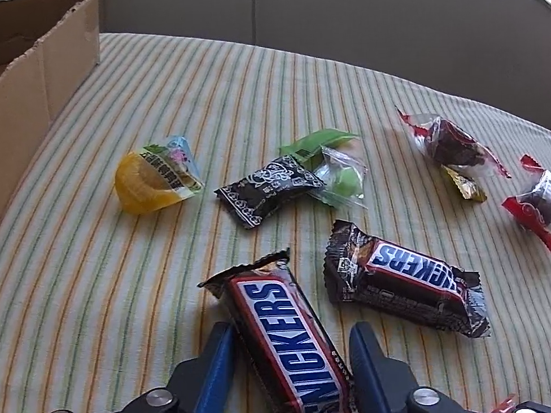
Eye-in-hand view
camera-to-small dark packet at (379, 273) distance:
13.9 centimetres
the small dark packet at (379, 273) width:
2.9 centimetres
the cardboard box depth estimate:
11.2 centimetres
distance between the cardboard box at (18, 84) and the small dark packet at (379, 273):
18.7 centimetres
